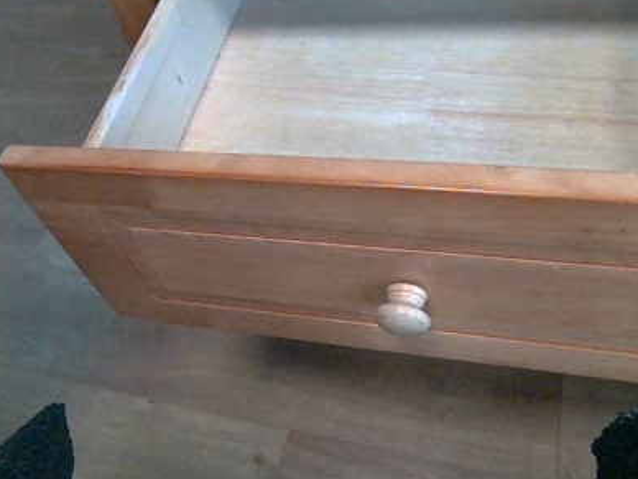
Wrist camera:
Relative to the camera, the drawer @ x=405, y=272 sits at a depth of 0.29 m.
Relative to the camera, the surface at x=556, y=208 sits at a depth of 0.24 m.
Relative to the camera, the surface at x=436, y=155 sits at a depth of 0.39 m.
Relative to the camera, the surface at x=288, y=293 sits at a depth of 0.33 m.
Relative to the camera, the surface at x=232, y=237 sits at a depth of 0.29 m.
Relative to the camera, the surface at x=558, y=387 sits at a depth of 0.61 m.
